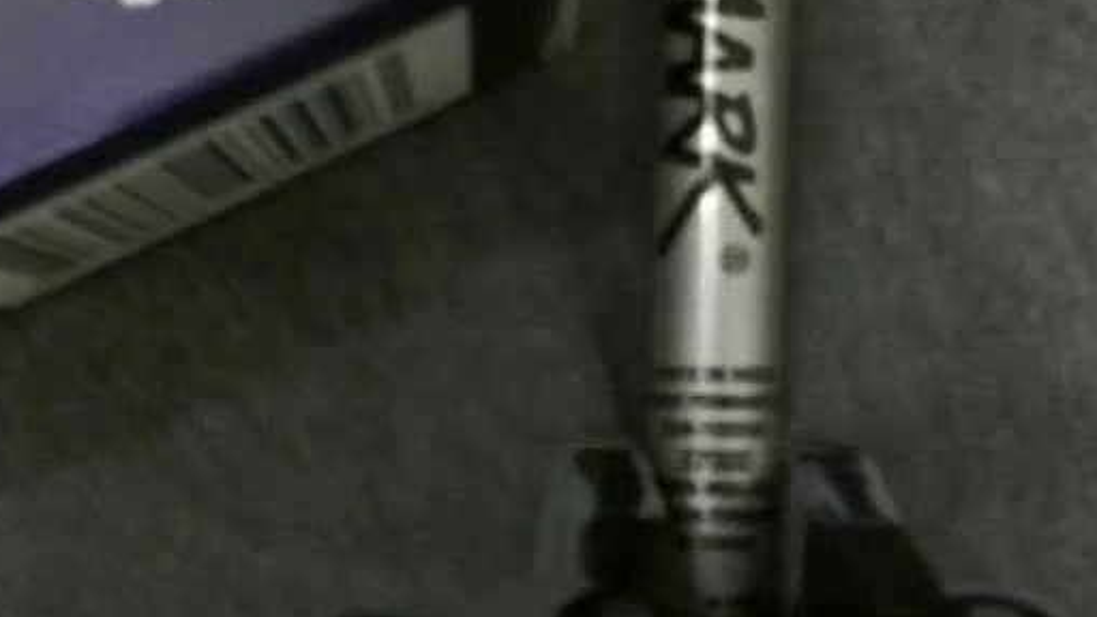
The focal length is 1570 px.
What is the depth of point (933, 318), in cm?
17.4
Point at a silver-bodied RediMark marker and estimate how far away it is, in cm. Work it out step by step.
Pixel: (690, 388)
Endpoints: (662, 123), (787, 125)
Apparent size = sqrt((787 - 662)**2 + (125 - 123)**2) = 125 px
True size ~ 1.3 cm
Distance from the camera = focal length * true size / apparent size = 1570 * 1.3 / 125 = 16.3 cm
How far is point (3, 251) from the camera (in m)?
0.136
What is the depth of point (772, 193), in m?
0.160
